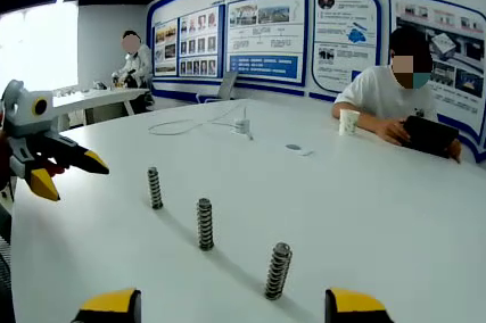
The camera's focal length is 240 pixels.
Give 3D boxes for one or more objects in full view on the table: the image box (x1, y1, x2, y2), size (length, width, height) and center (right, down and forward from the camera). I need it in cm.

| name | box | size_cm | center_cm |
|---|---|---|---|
| metal spring | [265, 242, 293, 300] | [1.5, 1.0, 5.8] | [2.8, 9.3, 17.8] |

